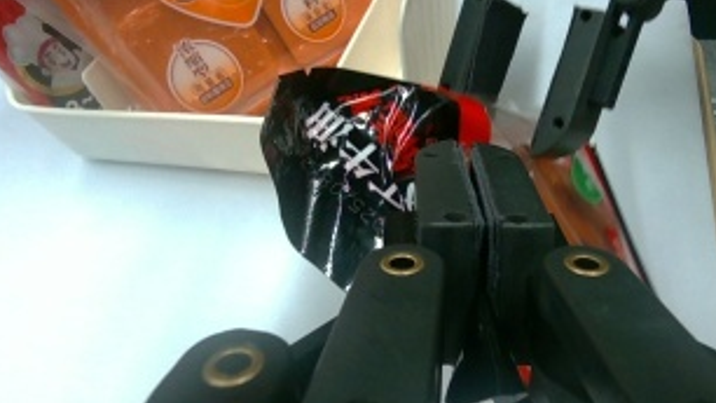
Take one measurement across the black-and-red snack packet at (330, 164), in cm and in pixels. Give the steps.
Physical size ≈ 4.4 cm
Opposite edges: (281, 217), (408, 83)
Size in the image = √((408 − 281)² + (217 − 83)²) = 185 px
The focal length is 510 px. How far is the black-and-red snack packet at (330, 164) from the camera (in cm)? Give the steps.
Depth = focal length × physical size ÷ size in the image = 510 × 4.4 ÷ 185 = 12.1 cm
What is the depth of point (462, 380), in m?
0.085
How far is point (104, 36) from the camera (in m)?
0.225
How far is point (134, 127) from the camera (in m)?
0.251
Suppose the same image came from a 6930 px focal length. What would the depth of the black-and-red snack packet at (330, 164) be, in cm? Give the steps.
Depth = focal length × physical size ÷ size in the image = 6930 × 4.4 ÷ 185 = 164.8 cm
